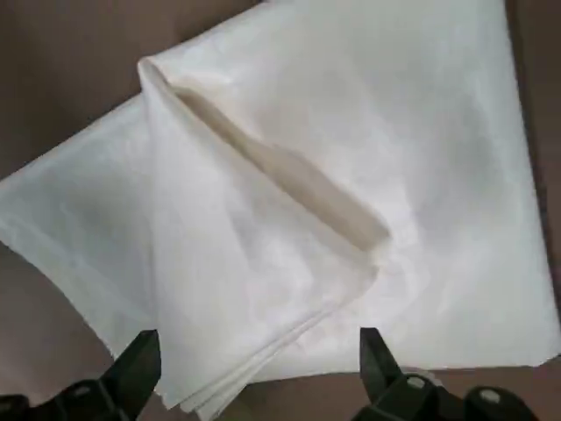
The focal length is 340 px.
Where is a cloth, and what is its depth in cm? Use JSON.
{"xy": [312, 175], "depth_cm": 20.2}
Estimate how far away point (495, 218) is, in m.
0.193
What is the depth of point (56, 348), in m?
0.360
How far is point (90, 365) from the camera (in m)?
0.358
